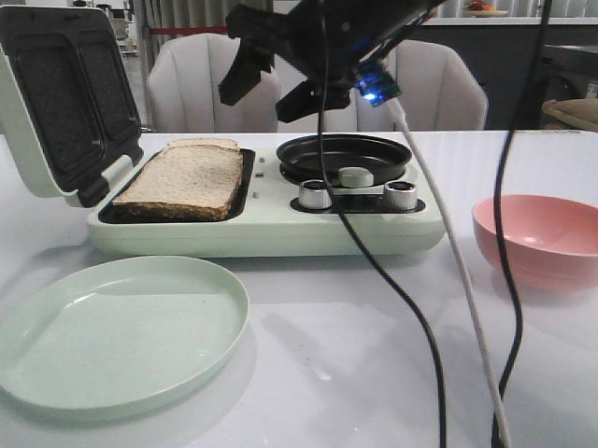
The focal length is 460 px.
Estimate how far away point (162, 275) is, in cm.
43.4
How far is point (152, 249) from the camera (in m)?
0.43
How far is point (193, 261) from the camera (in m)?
0.43
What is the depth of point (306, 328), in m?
0.38
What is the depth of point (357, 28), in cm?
34.2
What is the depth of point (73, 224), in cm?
57.0
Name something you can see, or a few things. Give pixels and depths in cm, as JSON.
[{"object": "green breakfast maker lid", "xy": [68, 98], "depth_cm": 46.6}, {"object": "black round frying pan", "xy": [325, 155], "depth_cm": 64.0}, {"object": "dark washing machine", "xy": [537, 87], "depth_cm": 25.5}]
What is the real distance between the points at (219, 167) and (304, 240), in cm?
14.0
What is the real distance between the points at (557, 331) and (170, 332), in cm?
30.8
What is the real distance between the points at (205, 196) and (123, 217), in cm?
7.9
